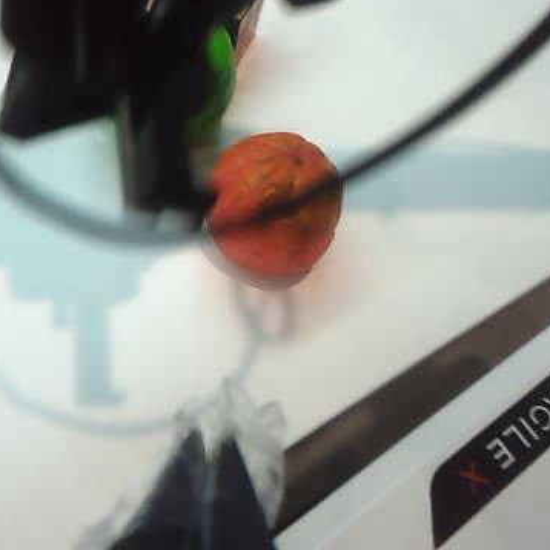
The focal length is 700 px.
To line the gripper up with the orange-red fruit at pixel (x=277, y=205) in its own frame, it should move 0.8 centimeters right and 9.1 centimeters down.
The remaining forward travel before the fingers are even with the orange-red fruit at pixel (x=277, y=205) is 22.1 centimeters.
